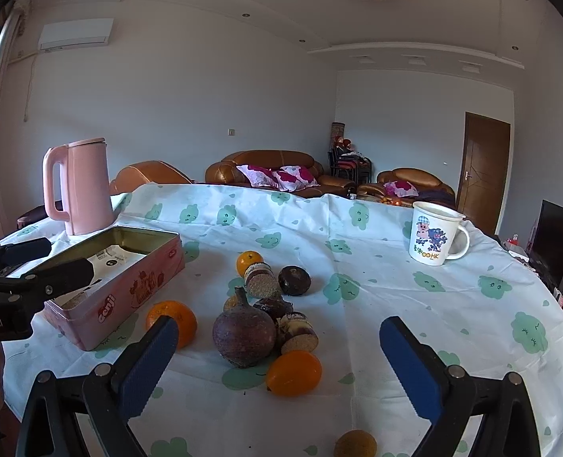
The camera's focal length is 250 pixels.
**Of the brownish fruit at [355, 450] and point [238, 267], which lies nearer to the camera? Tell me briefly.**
The brownish fruit at [355, 450].

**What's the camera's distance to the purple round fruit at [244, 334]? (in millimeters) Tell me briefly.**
Its depth is about 164 mm.

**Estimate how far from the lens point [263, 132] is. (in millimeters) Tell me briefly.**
Around 3383 mm.

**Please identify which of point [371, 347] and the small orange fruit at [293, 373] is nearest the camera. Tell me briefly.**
The small orange fruit at [293, 373] is nearer the lens.

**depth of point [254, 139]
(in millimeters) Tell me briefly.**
Depth: 3299 mm.

